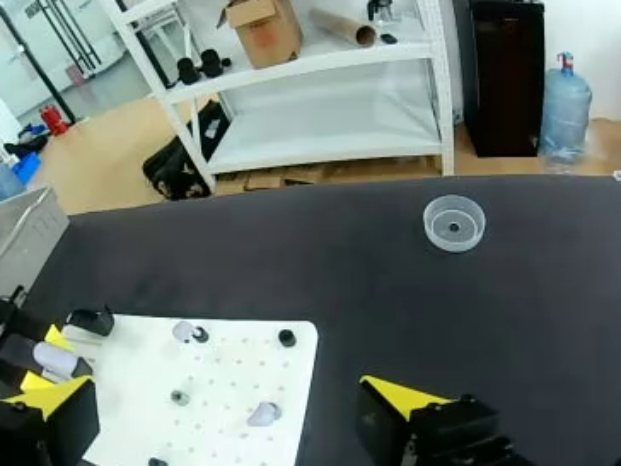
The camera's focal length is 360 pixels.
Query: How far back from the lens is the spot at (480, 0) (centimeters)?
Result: approximately 100.8 centimeters
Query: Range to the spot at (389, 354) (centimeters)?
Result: approximately 26.3 centimeters
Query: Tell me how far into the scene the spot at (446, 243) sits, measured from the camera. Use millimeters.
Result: approximately 314 millimeters
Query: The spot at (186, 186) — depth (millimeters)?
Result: approximately 1760 millimeters
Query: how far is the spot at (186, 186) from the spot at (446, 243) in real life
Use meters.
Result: approximately 1.648 meters
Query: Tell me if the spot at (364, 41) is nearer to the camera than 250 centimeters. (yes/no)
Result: yes
